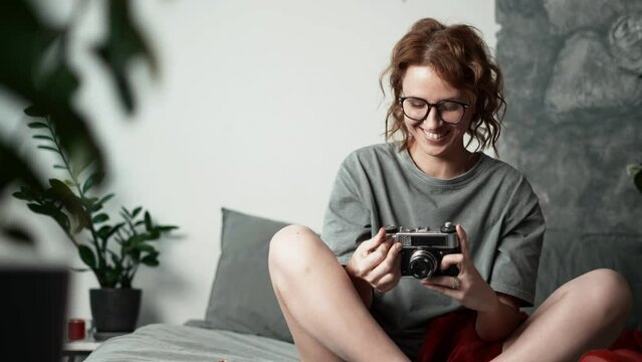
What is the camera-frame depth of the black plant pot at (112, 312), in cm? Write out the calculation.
Opposite edges: (90, 307), (140, 307)
Real size parallel to the image plane ≈ 15.1 cm
Apparent size = 140 - 90 = 50 px
Focal length ≈ 880 px
Depth = focal length · real size / apparent size = 880 · 15.1 / 50 = 265.8 cm
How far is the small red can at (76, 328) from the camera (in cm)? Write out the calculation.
Opposite edges: (76, 318), (76, 340)
Real size parallel to the image plane ≈ 6.6 cm
Apparent size = 340 - 318 = 22 px
Depth = focal length · real size / apparent size = 880 · 6.6 / 22 = 264.0 cm
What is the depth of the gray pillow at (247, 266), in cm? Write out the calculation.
Opposite edges: (249, 214), (249, 334)
Real size parallel to the image plane ≈ 33.8 cm
Apparent size = 334 - 214 = 120 px
Depth = focal length · real size / apparent size = 880 · 33.8 / 120 = 247.9 cm
